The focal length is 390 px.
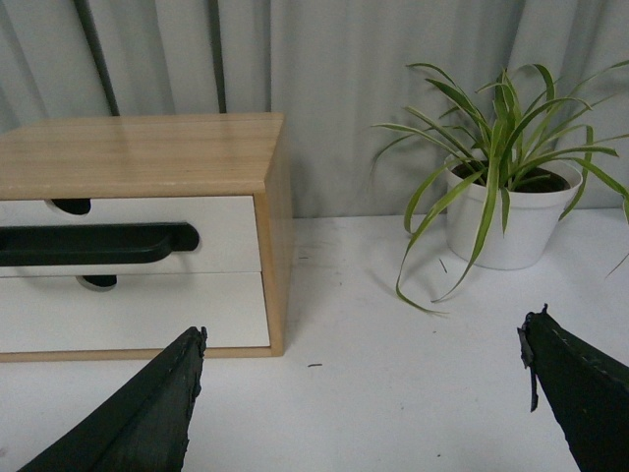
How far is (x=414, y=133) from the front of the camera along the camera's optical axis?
0.635 meters

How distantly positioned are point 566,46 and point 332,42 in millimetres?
340

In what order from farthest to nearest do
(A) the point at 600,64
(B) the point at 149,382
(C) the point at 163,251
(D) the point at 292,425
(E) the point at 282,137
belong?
(A) the point at 600,64
(E) the point at 282,137
(D) the point at 292,425
(C) the point at 163,251
(B) the point at 149,382

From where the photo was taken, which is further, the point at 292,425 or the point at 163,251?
the point at 292,425

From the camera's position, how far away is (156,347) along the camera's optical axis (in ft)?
1.436

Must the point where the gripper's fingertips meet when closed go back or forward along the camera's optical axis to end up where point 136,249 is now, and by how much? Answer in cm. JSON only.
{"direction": "forward", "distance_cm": 22.2}

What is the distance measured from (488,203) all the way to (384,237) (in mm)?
218

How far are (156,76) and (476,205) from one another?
1.608 feet

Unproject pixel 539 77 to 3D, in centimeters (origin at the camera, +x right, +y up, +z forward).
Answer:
(33.0, 24.1, 57.1)

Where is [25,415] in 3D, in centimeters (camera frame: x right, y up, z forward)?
(-29.1, -17.5, 38.9)

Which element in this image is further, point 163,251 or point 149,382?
point 163,251

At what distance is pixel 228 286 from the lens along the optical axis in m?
0.386

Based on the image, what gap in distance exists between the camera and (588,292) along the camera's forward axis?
20.79 inches

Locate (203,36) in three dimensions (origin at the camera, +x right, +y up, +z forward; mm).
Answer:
(-151, 277, 528)

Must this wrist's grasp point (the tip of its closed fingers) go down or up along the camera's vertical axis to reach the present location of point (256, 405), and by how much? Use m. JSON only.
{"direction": "down", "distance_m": 0.143}

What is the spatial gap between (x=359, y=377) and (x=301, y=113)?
1.319 ft

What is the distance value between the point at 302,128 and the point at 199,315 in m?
0.353

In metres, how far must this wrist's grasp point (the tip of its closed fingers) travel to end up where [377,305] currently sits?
0.430

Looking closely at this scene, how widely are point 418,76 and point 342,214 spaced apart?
10.58 inches

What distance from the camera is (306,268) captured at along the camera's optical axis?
597 mm

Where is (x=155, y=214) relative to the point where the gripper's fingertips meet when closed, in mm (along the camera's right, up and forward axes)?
(-147, 45, 241)

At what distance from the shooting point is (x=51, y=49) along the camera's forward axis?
0.533m

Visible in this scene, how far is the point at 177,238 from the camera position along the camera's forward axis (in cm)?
34.7

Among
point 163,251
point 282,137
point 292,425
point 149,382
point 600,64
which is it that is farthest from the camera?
point 600,64

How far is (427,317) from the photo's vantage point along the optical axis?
0.496 m

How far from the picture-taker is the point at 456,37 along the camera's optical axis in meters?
0.561

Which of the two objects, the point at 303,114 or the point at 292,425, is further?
the point at 303,114
